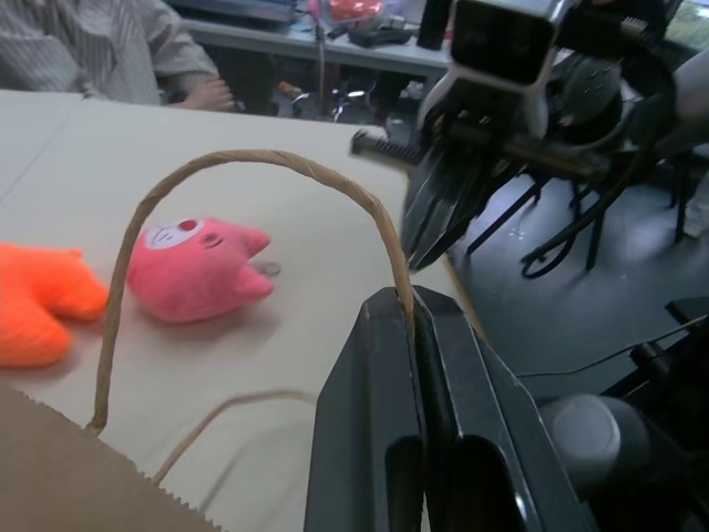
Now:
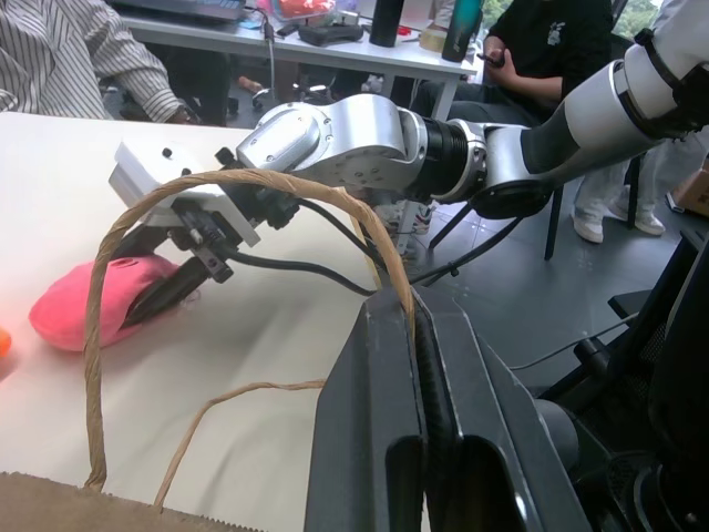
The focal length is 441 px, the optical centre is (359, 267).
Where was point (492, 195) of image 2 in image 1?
moved
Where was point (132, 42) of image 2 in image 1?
[191, 44]
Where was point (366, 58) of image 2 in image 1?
[412, 60]
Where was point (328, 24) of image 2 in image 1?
[376, 28]
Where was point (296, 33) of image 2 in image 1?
[345, 36]
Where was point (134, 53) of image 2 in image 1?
[192, 55]
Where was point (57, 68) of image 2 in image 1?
[119, 66]
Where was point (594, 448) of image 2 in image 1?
[666, 447]
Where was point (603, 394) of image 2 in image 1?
[664, 399]
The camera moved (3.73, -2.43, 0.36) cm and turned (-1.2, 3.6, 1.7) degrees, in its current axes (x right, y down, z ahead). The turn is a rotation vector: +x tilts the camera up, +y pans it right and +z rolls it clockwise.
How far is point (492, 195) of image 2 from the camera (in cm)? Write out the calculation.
In image 1: it moved, so can't triangulate
Depth by eye ≈ 38.7 cm
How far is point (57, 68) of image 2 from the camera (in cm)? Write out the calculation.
In image 1: (119, 66)
Lens distortion: too large to triangulate
Depth by eye ≈ 87.2 cm
